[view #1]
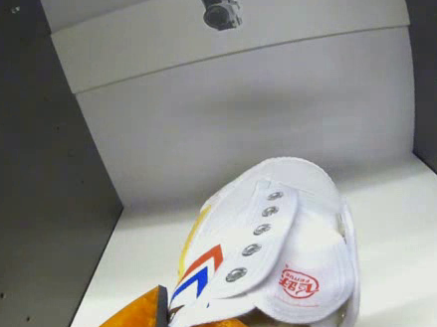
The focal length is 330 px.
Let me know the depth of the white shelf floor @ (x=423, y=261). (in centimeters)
22.0
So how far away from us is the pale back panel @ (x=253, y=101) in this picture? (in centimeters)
31.3
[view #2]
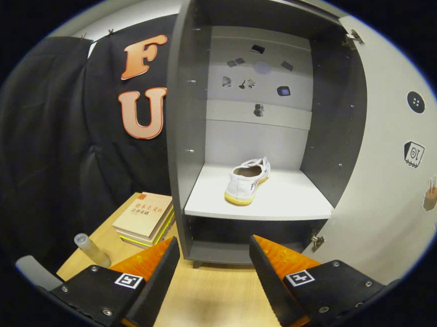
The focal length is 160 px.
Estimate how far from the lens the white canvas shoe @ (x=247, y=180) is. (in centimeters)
34.1
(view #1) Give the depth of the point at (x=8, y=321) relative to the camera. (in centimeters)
16.6
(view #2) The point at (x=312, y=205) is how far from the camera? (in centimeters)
35.4
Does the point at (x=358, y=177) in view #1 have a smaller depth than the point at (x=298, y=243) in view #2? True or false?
True
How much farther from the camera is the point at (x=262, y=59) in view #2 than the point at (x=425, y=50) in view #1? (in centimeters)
16.3
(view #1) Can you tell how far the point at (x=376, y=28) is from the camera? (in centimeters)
26.9
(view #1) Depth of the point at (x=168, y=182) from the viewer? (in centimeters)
36.0
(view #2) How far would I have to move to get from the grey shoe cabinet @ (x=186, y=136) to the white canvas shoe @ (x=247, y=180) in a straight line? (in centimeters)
16.8
